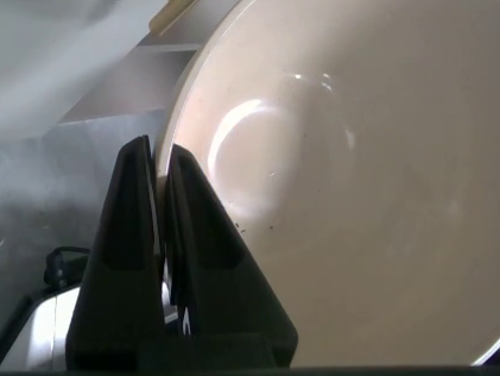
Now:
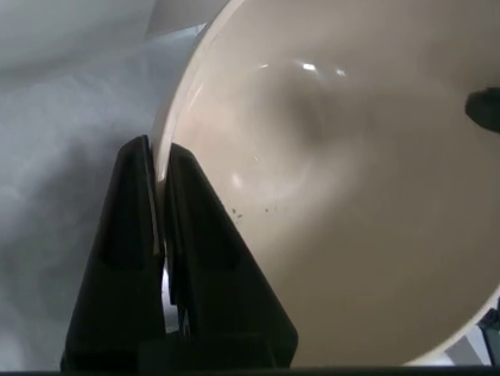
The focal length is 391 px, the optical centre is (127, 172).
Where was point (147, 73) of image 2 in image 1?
[43, 151]
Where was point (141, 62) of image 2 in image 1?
[38, 141]
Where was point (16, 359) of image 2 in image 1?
out of view
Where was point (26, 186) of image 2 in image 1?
out of view
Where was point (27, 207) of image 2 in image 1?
out of view
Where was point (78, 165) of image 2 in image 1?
out of view
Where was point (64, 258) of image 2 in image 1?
out of view
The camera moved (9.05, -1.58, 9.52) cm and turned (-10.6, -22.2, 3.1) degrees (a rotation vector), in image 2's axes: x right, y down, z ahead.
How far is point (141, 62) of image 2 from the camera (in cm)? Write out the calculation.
In image 1: (38, 141)
Lens distortion: small
With the camera's turn undone = (38, 141) rotated by (10.6, 22.2, -3.1) degrees = (188, 67)
Parallax in x = 188 - 141 = 47 px
Pixels from centre = 188 - 127 = 61 px
Depth = (focal length * move right - pixels from centre * move ahead) / parallax = (391 * 9.05 - 61 * 9.52) / 47 = (3538.55 - 580.72) / 47 = 2957.83 / 47 = 62.9 cm
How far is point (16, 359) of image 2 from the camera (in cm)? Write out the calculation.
In image 1: out of view, so can't triangulate
Depth by eye ≈ 65.2 cm
